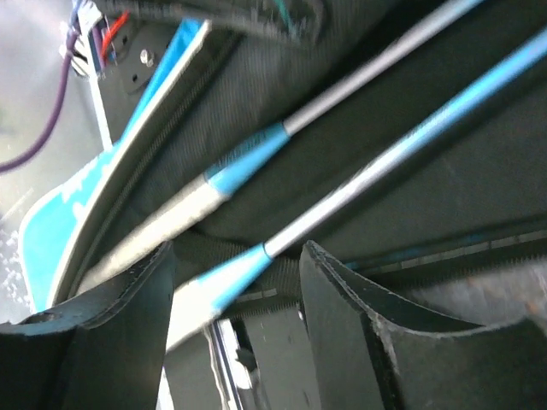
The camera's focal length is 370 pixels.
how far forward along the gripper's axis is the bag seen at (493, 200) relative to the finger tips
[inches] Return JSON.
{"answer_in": 0.7}
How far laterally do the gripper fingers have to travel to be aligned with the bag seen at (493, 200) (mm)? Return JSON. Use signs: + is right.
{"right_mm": 108}
